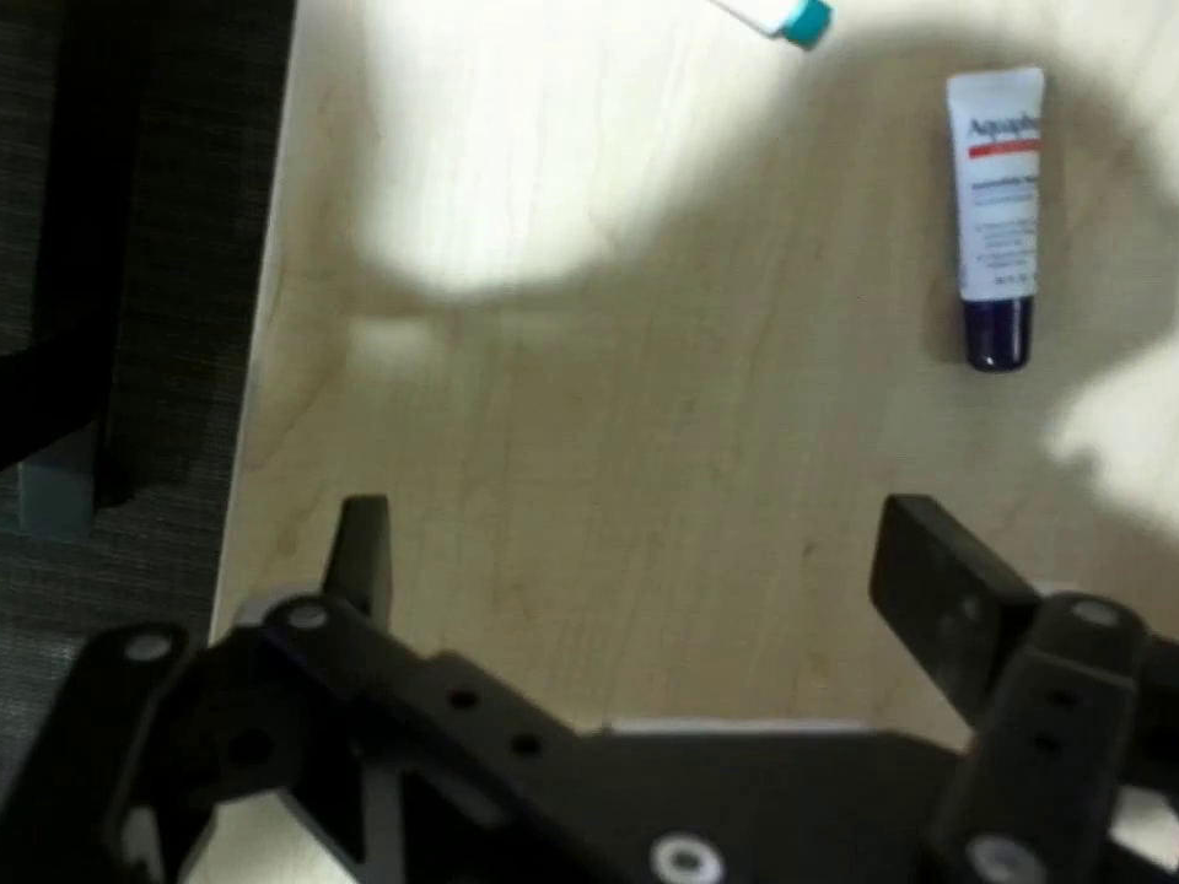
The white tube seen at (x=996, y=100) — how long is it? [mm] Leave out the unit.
84
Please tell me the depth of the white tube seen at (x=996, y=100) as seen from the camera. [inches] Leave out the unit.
9.9
